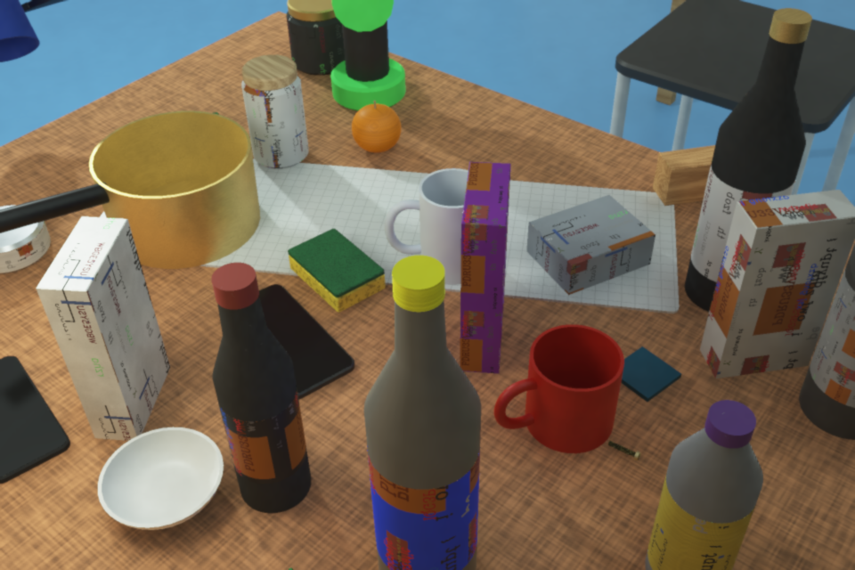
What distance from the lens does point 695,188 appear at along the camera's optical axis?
105.5 cm

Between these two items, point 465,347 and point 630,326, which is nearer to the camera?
point 465,347

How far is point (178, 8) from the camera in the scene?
3162 millimetres

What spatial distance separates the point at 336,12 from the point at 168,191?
303 mm

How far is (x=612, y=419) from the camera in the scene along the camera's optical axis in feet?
2.617

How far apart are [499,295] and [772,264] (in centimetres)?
23.1

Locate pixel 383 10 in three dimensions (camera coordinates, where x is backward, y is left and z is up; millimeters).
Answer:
(-1151, 55, 342)

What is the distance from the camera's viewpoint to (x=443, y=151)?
45.73 inches

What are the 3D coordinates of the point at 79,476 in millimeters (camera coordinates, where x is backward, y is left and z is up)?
(-791, 297, -164)

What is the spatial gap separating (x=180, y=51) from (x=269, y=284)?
217.3 centimetres

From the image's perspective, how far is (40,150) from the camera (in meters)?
1.179

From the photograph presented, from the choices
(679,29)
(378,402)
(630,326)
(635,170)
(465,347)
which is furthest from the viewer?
(679,29)

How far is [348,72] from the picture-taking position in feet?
4.046

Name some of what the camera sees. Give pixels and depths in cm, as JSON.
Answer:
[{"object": "tile", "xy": [647, 374], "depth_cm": 86.2}, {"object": "sponge", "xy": [337, 269], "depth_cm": 94.7}]

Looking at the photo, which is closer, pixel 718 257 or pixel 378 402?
pixel 378 402

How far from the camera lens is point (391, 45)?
2928mm

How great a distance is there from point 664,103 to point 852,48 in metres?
0.763

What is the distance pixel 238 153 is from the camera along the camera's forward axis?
106.1 centimetres
